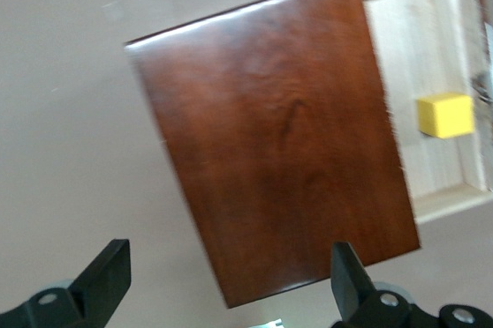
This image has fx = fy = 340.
Prompt: how much to nudge the hand left or right for the yellow block at pixel (443, 112)
Report lengths in m. A rough figure will do.
Response: right by 0.26

Prompt: Tell me whether the jaws would still fall short of the yellow block at pixel (443, 112) once pushed 0.1 m along their axis.
Response: Yes

Prompt: Find how much the yellow block at pixel (443, 112) is above or below the end effector axis, per the wrist camera. Report lengths in m. A rough figure will do.
Response: up by 0.05

